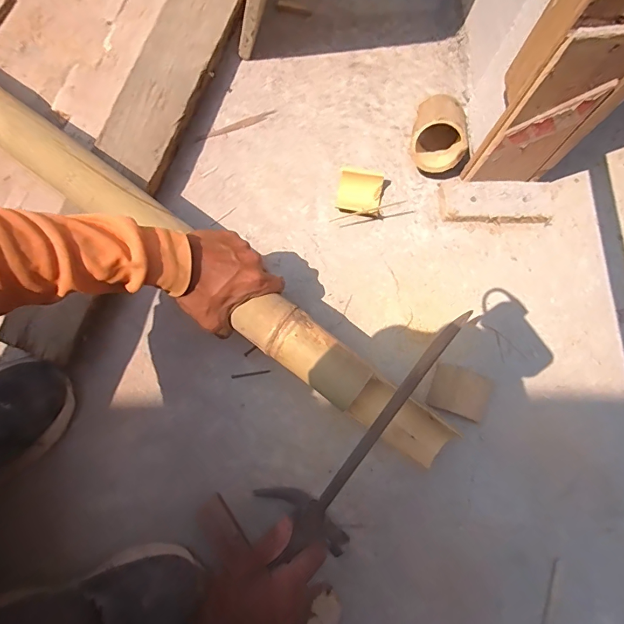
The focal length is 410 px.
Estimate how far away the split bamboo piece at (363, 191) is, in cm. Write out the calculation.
Opposite edges: (337, 188), (381, 196)
Real size ≈ 6.4 cm
Apparent size = sqrt((381 - 337)^2 + (196 - 188)^2) = 45 px
Distance = focal length * real size / apparent size = 410 * 6.4 / 45 = 58.3 cm
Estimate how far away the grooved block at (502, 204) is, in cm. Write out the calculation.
Opposite edges: (438, 200), (552, 202)
Real size ≈ 16.2 cm
Apparent size = sqrt((552 - 438)^2 + (202 - 200)^2) = 114 px
Distance = focal length * real size / apparent size = 410 * 16.2 / 114 = 58.3 cm
